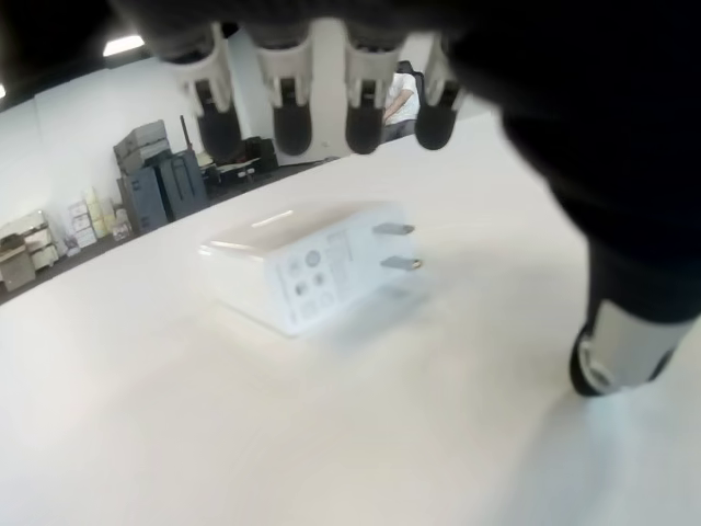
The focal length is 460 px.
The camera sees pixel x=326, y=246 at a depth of 14.7 centimeters.
